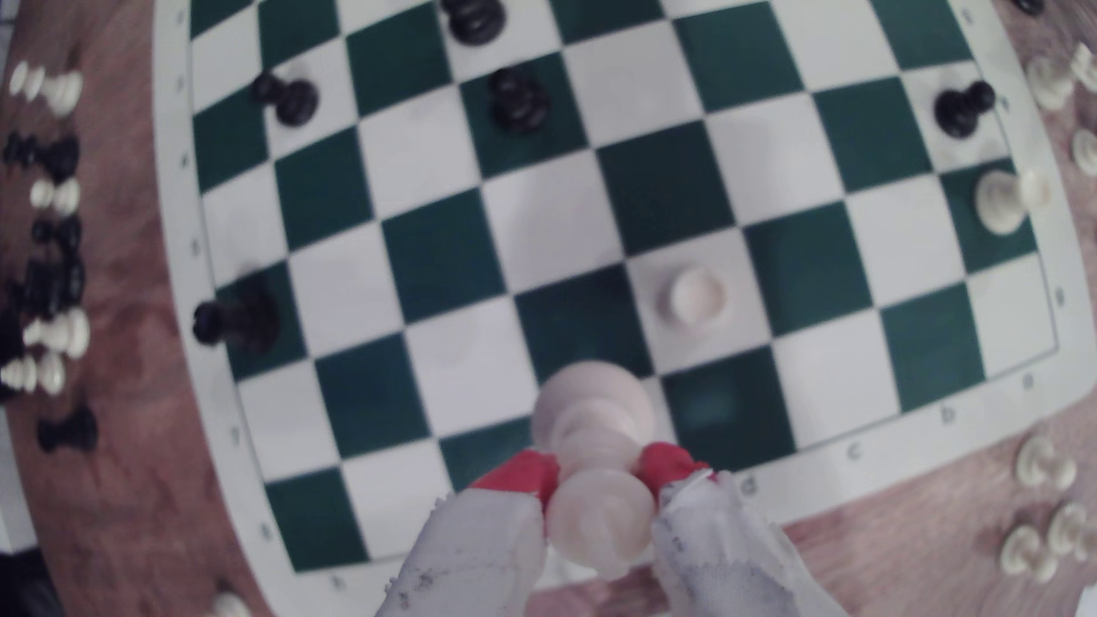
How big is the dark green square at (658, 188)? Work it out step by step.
Physical size ≈ 3.4 cm
Edge pixels: (611, 203), (719, 171)
Size in pixels = √((719 − 611)² + (203 − 171)²) = 113 px
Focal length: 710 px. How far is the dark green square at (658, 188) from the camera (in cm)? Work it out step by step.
Depth = focal length × physical size / size in pixels = 710 × 3.4 / 113 = 21.4 cm
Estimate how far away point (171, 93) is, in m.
0.23
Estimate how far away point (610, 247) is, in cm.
21.1
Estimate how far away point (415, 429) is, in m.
0.22
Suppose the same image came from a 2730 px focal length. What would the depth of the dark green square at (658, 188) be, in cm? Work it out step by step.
Depth = focal length × physical size / size in pixels = 2730 × 3.4 / 113 = 82.1 cm
